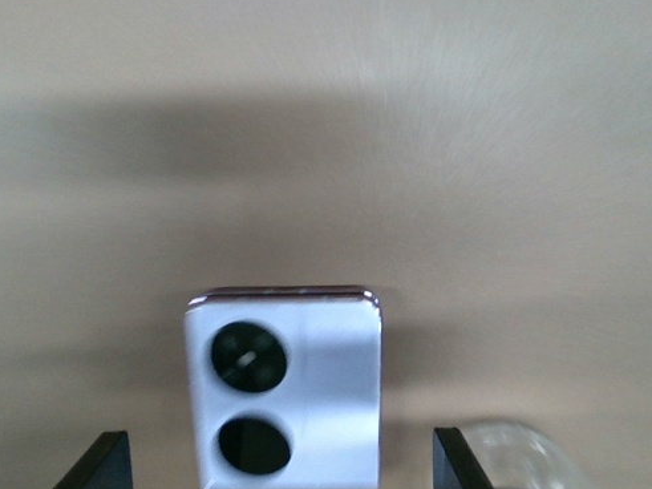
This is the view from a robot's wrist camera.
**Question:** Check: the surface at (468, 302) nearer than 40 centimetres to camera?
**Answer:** yes

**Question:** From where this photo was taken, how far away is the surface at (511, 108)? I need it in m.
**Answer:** It's roughly 0.193 metres from the lens.

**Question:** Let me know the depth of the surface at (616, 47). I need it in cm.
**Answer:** The camera is 18.7 centimetres from the surface at (616, 47).

